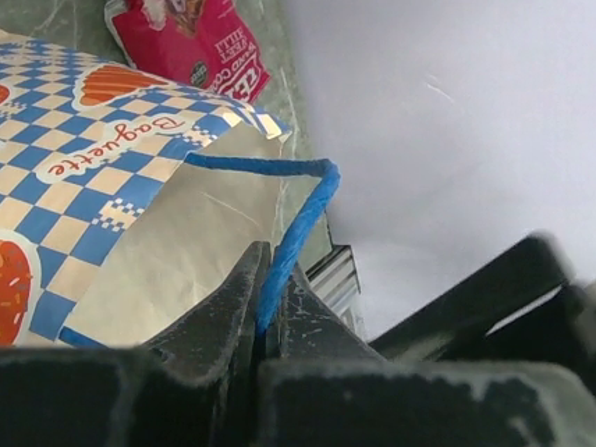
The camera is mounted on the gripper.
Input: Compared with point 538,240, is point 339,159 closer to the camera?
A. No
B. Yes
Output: A
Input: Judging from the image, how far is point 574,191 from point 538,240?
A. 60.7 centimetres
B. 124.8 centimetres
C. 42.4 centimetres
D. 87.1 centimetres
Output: A
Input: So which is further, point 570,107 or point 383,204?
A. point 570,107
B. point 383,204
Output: B
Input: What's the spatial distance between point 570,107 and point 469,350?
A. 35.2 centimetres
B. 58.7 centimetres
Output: B
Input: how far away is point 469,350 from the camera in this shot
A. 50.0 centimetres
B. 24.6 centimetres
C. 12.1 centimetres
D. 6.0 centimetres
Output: B
